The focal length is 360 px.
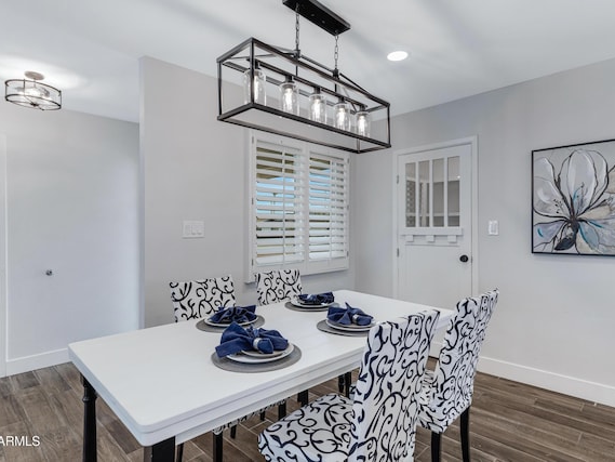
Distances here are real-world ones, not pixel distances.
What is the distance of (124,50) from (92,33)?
0.78 feet

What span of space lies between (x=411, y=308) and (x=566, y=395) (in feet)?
5.39

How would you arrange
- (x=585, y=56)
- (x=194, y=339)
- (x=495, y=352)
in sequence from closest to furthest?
1. (x=194, y=339)
2. (x=585, y=56)
3. (x=495, y=352)

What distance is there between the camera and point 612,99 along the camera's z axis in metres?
2.60

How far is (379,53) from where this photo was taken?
8.18 feet

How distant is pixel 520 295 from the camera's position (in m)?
3.04

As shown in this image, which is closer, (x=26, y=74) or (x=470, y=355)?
(x=470, y=355)

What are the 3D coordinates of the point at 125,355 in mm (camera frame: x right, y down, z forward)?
(-733, 503, 1438)

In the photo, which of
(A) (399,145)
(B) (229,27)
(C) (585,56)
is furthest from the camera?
(A) (399,145)

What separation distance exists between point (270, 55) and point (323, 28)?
0.78m

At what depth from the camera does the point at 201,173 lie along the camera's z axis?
2846mm

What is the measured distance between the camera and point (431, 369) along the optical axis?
125 inches

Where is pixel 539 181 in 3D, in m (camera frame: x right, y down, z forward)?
(1.90, -0.41, 2.90)

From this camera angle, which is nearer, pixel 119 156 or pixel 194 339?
pixel 194 339

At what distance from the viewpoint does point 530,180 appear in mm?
2964

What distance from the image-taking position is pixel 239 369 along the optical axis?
1291 mm

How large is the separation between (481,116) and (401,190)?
3.37 feet

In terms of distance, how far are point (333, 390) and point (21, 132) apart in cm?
359

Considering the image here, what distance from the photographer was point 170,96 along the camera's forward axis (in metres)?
2.64

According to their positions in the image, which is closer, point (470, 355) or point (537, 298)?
point (470, 355)

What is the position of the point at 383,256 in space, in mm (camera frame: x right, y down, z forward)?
(853, 293, 3996)

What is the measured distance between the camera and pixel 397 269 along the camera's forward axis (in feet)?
12.7

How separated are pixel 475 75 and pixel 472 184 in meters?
0.95
